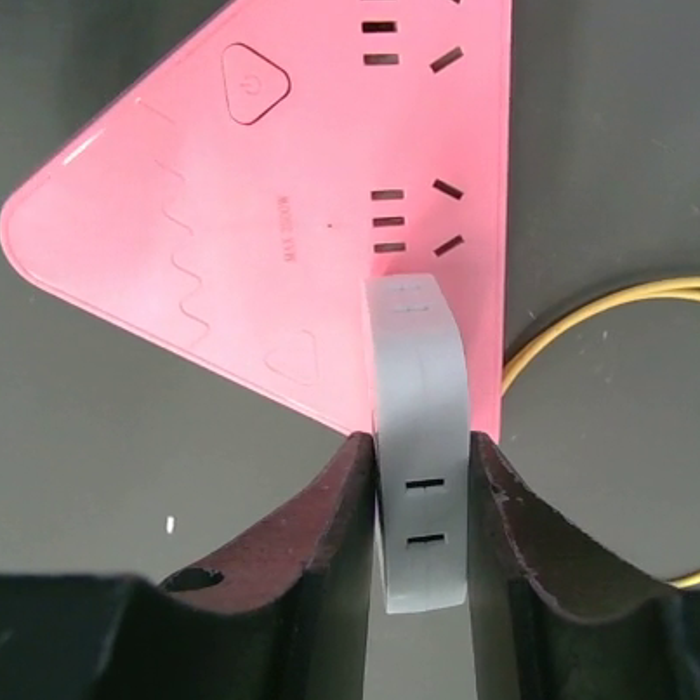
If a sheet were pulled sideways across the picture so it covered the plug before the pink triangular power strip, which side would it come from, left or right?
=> right
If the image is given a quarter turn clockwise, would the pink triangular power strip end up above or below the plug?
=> above
